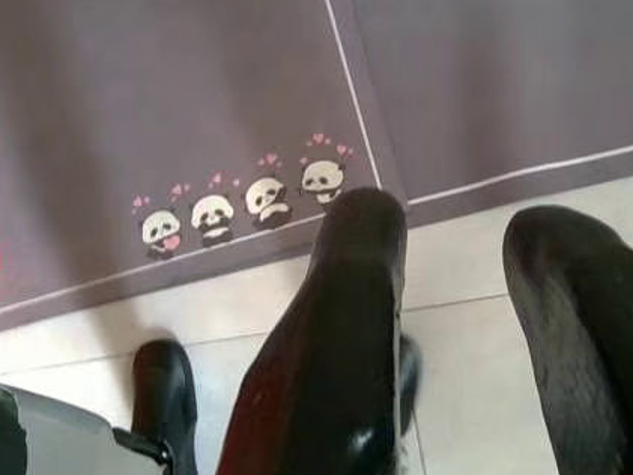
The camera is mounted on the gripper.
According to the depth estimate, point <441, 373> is 643 mm from the camera.
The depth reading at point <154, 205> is 715 mm.
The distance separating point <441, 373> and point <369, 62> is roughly 346 mm.
